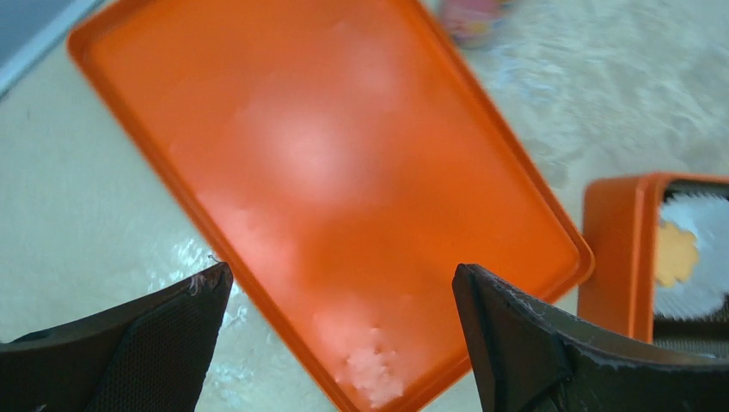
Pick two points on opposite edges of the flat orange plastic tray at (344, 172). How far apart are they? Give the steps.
True size ≈ 20.9 cm
Edge pixels: (211, 246), (462, 59)
Size in the image = √((462 - 211)² + (246 - 59)²) = 313 px
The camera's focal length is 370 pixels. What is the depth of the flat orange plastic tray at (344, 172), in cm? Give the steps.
Depth = focal length × true size / size in the image = 370 × 20.9 / 313 = 24.7 cm
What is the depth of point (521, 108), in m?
0.261
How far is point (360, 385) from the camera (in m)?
0.250
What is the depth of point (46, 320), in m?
0.231
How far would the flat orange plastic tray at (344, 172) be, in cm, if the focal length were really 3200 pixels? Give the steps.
Depth = focal length × true size / size in the image = 3200 × 20.9 / 313 = 213.7 cm
